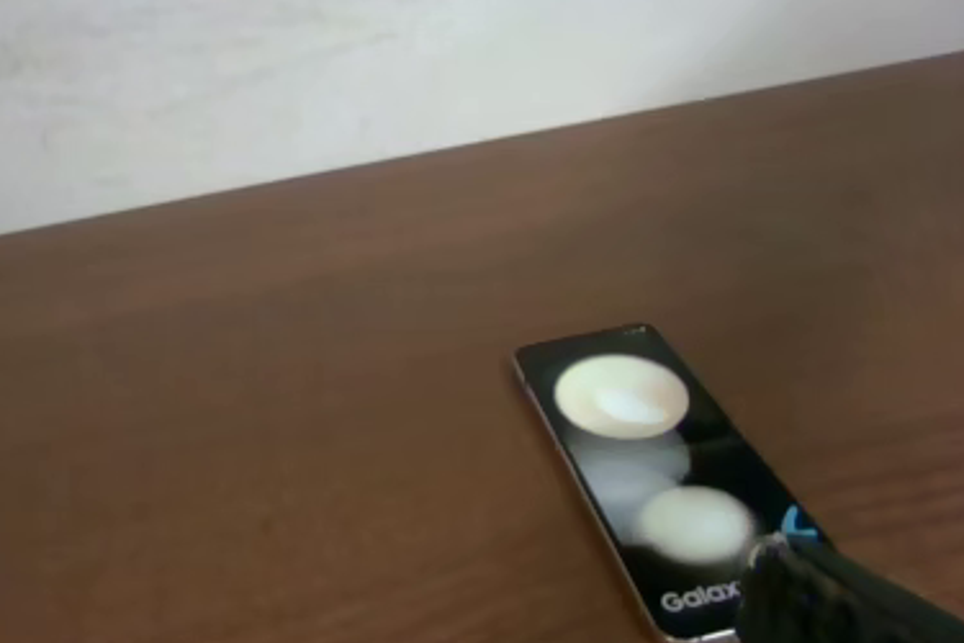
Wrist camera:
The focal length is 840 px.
Q: The phone - right of the hand or not?
A. Yes
B. No
A: A. Yes
Q: how far ahead along the gripper direction is the phone
A. 17cm
B. 30cm
C. 10cm
D. 5cm
A: A. 17cm
